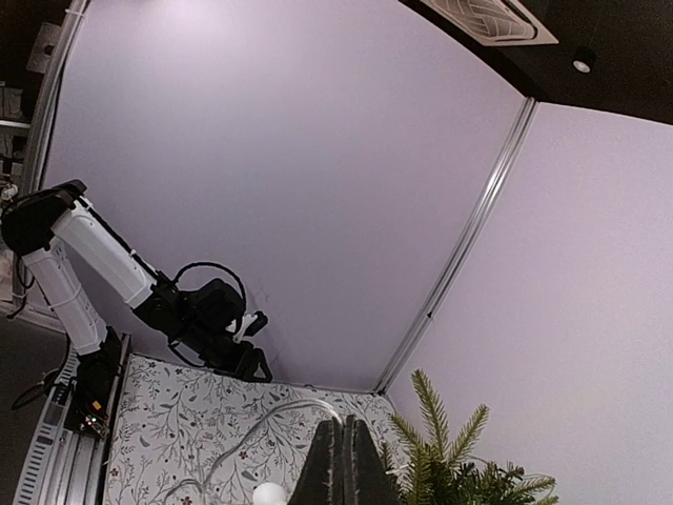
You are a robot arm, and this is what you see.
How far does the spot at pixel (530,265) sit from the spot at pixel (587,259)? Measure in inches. Approx. 5.7 in
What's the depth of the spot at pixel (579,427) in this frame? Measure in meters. Approx. 0.504 m
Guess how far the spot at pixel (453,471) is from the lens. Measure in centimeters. Approx. 27.1 cm
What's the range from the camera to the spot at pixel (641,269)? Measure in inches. Approx. 19.1 in
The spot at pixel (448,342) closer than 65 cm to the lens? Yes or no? No
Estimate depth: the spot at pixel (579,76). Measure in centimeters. Approx. 252.0 cm
